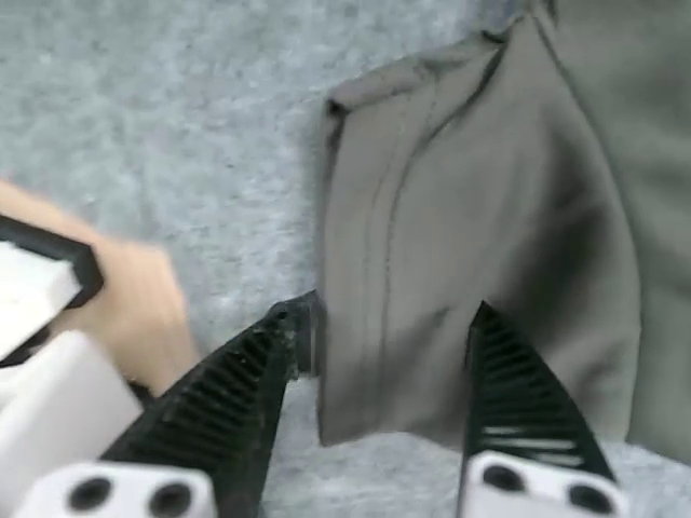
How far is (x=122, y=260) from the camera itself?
141 mm

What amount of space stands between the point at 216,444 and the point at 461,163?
0.09m

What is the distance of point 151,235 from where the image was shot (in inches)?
5.43

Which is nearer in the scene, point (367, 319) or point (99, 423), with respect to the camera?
point (99, 423)

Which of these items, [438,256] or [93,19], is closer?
[93,19]

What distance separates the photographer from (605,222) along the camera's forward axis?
13.7 cm

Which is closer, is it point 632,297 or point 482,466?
point 482,466

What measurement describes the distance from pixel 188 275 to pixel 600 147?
11.9 centimetres

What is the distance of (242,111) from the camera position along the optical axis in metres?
0.12

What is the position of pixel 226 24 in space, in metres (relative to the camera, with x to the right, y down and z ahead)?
(-0.026, -0.053, 0.114)

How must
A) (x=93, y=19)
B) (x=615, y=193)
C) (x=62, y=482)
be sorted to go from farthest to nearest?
(x=615, y=193), (x=93, y=19), (x=62, y=482)

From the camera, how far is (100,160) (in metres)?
0.13

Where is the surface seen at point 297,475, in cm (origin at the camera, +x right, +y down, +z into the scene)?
(-1.5, 8.3, 18.3)

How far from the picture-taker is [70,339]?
0.12 m

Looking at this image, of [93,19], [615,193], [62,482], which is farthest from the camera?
[615,193]

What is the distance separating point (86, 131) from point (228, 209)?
1.56 inches

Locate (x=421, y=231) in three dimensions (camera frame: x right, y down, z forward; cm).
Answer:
(2.3, -0.6, 13.9)

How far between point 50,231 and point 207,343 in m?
0.06

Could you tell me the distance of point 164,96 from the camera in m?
0.12

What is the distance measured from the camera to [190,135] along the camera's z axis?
4.94 inches

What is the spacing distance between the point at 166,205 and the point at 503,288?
100 millimetres

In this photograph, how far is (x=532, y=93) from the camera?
0.13 m

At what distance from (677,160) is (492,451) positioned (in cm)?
9.8
